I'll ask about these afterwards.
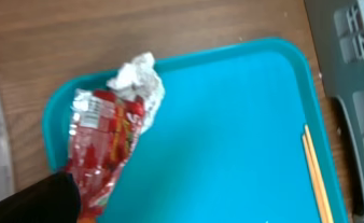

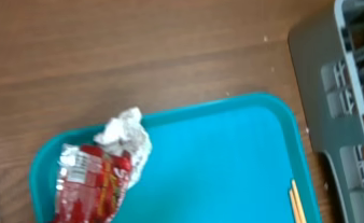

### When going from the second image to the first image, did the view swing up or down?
down

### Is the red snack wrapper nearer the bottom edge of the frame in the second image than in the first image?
yes

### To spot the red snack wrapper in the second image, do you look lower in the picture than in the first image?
yes

